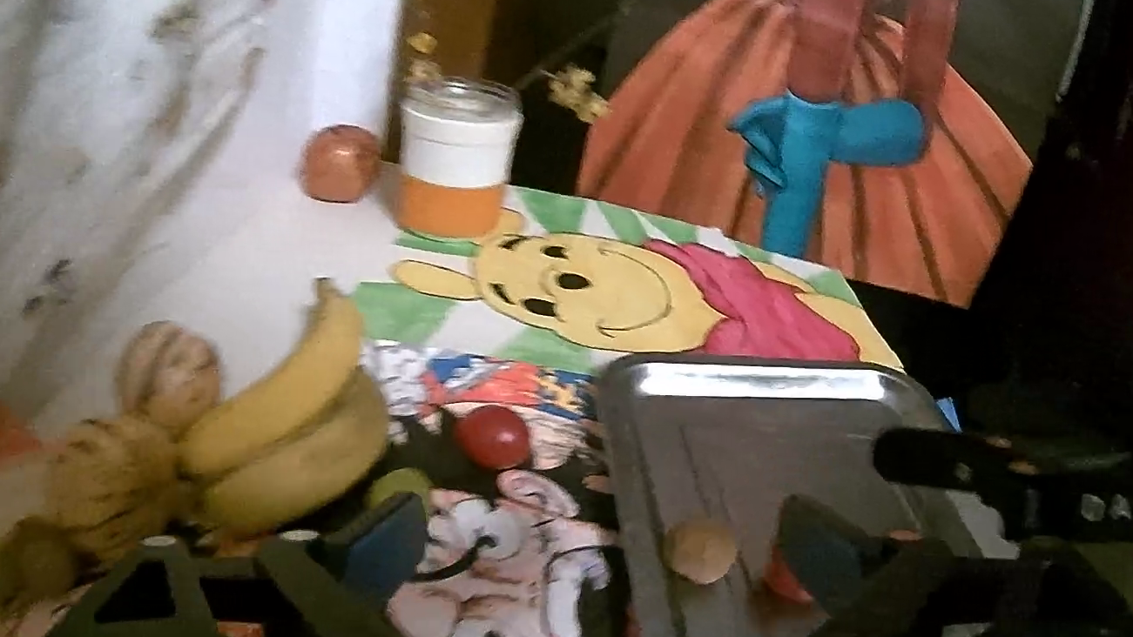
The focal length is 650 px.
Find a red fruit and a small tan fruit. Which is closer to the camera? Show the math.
Red fruit: pixel (494, 435), depth ≈ 27.0 cm
Small tan fruit: pixel (701, 551), depth ≈ 23.7 cm
Comparison: 23.7 < 27.0
Answer: small tan fruit
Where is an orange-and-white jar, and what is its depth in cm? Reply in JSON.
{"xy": [456, 159], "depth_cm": 42.2}
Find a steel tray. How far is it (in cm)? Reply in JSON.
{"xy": [770, 391], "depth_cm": 36.0}
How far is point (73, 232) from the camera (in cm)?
21.2
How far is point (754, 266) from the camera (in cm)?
53.5
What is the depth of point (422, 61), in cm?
42.3
